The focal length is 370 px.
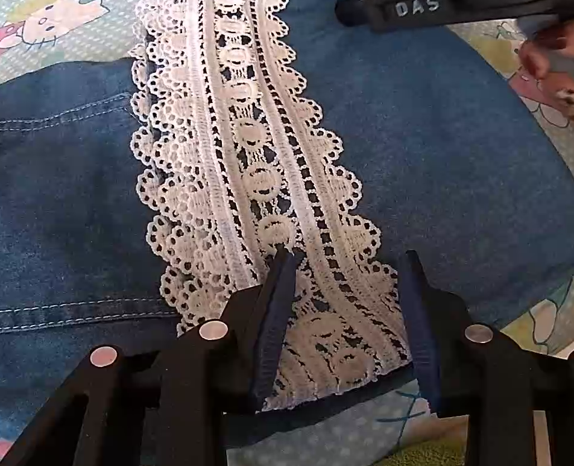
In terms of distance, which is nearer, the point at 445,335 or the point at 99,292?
the point at 445,335

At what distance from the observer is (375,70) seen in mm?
163

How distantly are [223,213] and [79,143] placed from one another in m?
0.070

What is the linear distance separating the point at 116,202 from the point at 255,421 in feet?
0.285

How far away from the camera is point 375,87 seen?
0.159m

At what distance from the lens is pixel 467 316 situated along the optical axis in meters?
0.084

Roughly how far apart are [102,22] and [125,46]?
1.51 inches

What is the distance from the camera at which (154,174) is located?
0.433 ft

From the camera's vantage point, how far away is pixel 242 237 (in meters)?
0.124

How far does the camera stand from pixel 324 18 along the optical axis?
179 mm

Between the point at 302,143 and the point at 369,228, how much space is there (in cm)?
4.2

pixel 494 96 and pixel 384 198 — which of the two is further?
pixel 494 96

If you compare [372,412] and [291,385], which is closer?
[291,385]

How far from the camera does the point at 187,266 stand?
12.1cm

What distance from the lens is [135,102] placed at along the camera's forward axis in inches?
5.65

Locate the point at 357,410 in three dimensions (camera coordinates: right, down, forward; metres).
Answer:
(0.023, 0.065, 0.122)

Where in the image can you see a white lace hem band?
(248,164)

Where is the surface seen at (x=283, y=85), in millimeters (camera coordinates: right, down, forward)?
(-3, -63, 151)
